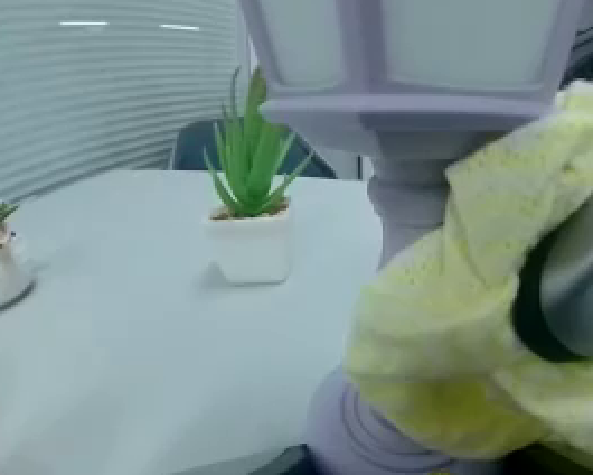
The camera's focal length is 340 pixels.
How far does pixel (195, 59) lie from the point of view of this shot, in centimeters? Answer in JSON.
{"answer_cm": 93}
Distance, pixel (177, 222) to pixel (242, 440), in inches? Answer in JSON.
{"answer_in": 11}
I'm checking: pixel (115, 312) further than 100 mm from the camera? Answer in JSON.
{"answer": true}
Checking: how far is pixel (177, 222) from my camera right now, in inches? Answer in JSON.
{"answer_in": 14}
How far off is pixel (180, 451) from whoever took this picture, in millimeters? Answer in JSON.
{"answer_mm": 120}
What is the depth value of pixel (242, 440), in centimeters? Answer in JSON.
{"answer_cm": 12}
